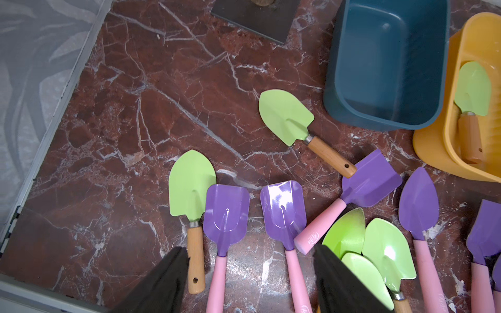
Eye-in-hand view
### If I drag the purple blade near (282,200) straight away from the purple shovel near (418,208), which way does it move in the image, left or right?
left

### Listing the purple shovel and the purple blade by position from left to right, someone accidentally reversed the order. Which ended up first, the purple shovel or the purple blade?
the purple shovel

